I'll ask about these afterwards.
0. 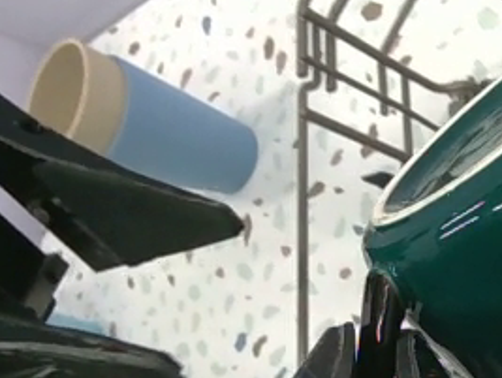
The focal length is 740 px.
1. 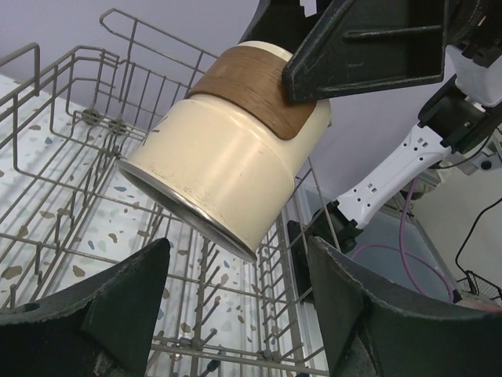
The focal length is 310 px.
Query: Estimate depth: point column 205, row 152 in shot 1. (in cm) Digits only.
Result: 11.2
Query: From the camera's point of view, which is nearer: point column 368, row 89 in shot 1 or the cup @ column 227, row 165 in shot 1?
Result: cup @ column 227, row 165 in shot 1
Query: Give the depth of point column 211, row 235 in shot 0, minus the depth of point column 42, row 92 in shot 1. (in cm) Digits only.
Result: -35.0
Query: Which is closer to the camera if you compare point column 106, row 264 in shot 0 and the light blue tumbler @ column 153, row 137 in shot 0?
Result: point column 106, row 264 in shot 0
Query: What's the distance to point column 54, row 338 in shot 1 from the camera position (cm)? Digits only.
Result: 6.1
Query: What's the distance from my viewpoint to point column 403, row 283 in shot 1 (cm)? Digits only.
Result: 74.8
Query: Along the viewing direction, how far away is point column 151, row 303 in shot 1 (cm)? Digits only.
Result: 11.8
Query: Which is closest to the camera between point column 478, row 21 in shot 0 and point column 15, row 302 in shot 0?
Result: point column 15, row 302 in shot 0
